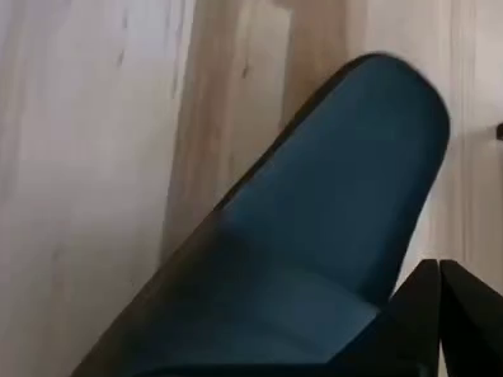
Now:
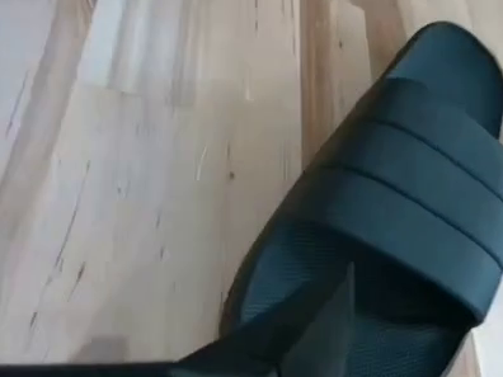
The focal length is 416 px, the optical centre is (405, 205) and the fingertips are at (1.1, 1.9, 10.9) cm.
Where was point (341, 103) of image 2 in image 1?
[229, 162]
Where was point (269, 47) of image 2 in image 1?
[136, 92]
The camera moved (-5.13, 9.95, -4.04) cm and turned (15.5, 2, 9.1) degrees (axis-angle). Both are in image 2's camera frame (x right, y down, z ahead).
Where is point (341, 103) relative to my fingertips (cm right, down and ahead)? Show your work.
Same point in image 1: (229, 162)
Lens distortion: small
Without the rotation = (229, 162) rotated by (-15.5, -2, -9.1) degrees = (213, 306)
Shift in y = 306 - 103 = 203 px
Pixels from centre = 306 - 205 = 101 px
Depth = (focal length × move down - pixels from centre × move ahead) / shift = (416 × 9.95 - 101 × (-4.04)) / 203 = (4139.2 - (-408.04)) / 203 = 4547.24 / 203 = 22.4 cm
Right of the camera = (x - centre x) × depth / focal length = (341 - 405) × 22.4 / 416 = -3.4 cm
Down from the camera = (y - centre y) × depth / focal length = (103 - 205) × 22.4 / 416 = -5.5 cm
Offset = (right, down, depth) - fingertips = (-3.4, -5.5, 22.4) - (1.1, 1.9, 10.9) = (-4.5, -7.4, 11.5) cm
Is that point where the fingertips would close? no
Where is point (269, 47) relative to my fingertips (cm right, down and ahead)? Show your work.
Same point in image 1: (136, 92)
Lens distortion: small
Without the rotation = (136, 92) rotated by (-15.5, -2, -9.1) degrees = (116, 250)
Shift in y = 250 - 47 = 203 px
Pixels from centre = 250 - 205 = 45 px
Depth = (focal length × move down - pixels from centre × move ahead) / shift = (416 × 9.95 - 45 × (-4.04)) / 203 = (4139.2 - (-181.8)) / 203 = 4321 / 203 = 21.3 cm
Right of the camera = (x - centre x) × depth / focal length = (269 - 405) × 21.3 / 416 = -7.0 cm
Down from the camera = (y - centre y) × depth / focal length = (47 - 205) × 21.3 / 416 = -8.1 cm
Offset = (right, down, depth) - fingertips = (-7.0, -8.1, 21.3) - (1.1, 1.9, 10.9) = (-8.1, -10.0, 10.4) cm
Is that point where the fingertips would close? no
